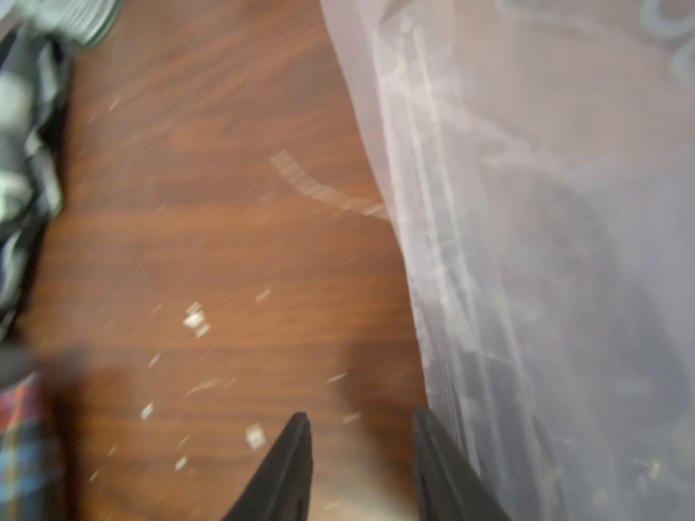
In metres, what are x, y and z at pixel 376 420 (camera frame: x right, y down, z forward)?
(0.011, 0.057, 0.112)

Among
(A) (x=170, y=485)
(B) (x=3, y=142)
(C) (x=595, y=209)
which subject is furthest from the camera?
(B) (x=3, y=142)

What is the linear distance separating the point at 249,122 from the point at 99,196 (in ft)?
0.45

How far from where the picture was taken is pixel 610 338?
0.09m

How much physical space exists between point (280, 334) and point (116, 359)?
0.12 m

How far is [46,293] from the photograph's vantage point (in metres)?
0.21

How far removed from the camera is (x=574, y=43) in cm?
10.6

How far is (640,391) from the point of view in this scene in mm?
83

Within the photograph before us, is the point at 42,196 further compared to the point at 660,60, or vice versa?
the point at 42,196

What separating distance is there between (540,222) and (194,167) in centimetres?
18.0

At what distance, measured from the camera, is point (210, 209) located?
6.52 inches

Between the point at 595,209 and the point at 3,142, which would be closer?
the point at 595,209

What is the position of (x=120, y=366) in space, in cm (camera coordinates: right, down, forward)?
(-13.2, 5.7, 16.9)

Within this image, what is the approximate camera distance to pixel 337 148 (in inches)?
5.52

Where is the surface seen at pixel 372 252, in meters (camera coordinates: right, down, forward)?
(0.011, -0.003, 0.124)

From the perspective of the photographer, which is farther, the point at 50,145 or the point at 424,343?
the point at 50,145

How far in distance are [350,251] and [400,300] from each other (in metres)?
0.03

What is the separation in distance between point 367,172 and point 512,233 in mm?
63

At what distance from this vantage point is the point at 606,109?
9.7 cm

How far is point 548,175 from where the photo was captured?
0.10m

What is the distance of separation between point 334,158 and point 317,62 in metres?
0.06

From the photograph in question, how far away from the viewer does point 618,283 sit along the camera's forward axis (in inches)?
3.43

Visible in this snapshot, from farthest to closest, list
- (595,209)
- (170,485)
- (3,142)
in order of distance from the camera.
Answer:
(3,142) > (170,485) > (595,209)
